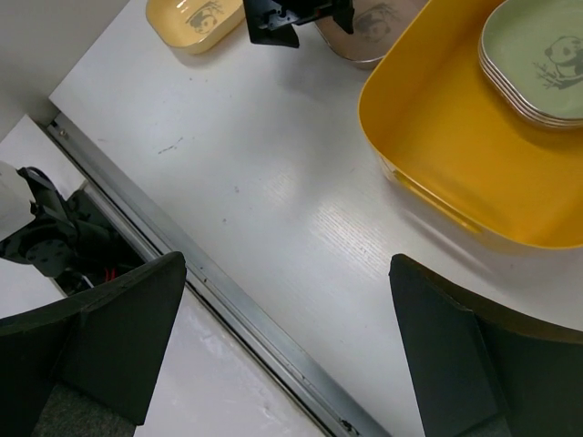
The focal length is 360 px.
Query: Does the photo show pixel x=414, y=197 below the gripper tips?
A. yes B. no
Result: B
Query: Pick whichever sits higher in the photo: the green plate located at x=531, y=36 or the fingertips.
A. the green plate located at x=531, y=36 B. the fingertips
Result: A
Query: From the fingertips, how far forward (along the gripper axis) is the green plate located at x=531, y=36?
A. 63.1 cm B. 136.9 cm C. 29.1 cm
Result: C
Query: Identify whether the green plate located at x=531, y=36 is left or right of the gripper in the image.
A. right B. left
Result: A
